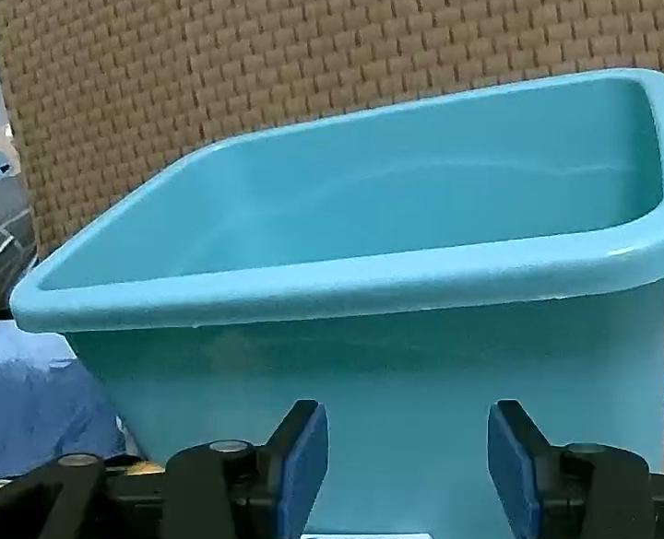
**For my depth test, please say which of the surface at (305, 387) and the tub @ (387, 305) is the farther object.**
the surface at (305, 387)

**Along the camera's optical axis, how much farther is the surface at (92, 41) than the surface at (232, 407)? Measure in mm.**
about 256 mm

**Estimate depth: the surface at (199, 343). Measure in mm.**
about 229 mm

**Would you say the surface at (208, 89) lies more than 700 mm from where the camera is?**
no

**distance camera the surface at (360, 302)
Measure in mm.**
about 183 mm

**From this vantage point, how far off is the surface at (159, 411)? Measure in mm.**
about 262 mm

